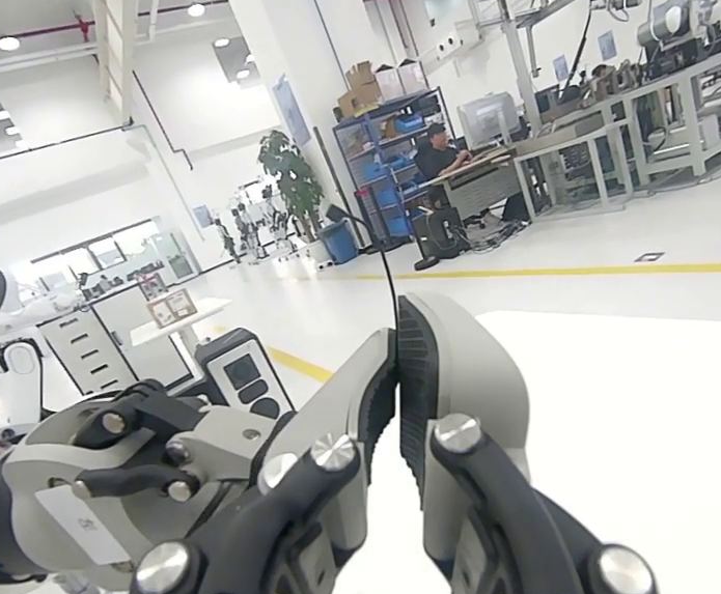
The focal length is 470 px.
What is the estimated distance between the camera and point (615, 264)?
8.314 feet

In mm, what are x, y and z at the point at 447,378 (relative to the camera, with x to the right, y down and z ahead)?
(19, 18, 96)

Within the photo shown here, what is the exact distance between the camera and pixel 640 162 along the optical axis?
11.574 ft

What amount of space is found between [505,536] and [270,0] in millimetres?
5207

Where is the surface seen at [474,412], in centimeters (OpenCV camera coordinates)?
(2.4, 2.4, 9.4)

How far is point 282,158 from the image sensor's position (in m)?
5.50

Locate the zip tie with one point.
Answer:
(387, 265)

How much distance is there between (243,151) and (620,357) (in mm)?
6902

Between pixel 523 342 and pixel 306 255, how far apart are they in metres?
5.47

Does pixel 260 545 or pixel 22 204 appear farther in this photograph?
pixel 22 204

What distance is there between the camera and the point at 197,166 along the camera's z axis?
263.74 inches

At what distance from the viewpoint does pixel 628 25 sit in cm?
384.4

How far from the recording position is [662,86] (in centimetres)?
318.5

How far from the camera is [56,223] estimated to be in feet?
21.26

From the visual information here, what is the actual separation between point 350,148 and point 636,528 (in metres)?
4.76

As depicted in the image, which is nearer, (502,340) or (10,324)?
(502,340)

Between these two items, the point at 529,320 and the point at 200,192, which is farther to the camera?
the point at 200,192

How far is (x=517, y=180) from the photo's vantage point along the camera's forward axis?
4.23 m
